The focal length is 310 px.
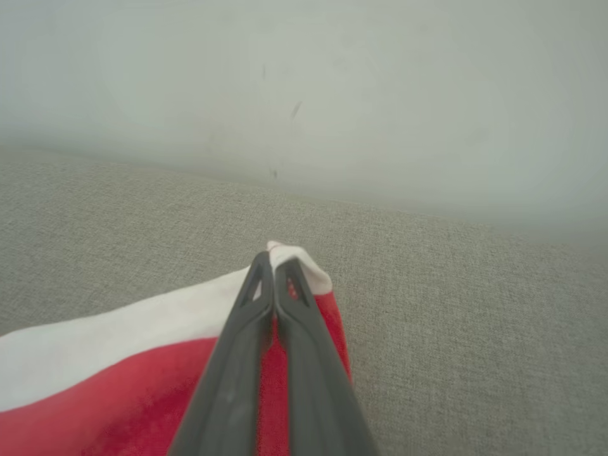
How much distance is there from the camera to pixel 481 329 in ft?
0.528

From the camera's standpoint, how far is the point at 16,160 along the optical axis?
28.3 cm

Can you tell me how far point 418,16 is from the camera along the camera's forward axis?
271 millimetres

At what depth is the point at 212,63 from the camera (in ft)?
1.116

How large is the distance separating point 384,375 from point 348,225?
108 millimetres

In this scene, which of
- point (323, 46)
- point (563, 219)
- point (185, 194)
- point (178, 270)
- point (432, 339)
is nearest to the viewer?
point (432, 339)

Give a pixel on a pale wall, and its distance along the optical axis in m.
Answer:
(286, 82), 0.335 m

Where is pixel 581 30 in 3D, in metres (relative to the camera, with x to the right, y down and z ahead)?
(0.213, -0.152, 0.249)

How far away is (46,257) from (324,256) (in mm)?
180

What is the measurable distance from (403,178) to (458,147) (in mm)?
64

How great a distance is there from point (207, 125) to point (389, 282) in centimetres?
31.6

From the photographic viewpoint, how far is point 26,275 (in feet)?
0.580

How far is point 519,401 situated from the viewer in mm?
133

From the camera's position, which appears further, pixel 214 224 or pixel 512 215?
pixel 512 215

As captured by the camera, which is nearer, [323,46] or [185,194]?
[185,194]

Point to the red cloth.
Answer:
(102,405)

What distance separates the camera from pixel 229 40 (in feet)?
1.053

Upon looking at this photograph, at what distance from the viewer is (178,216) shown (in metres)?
0.223

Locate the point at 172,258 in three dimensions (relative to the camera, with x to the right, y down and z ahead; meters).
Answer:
(-0.083, 0.019, 0.192)
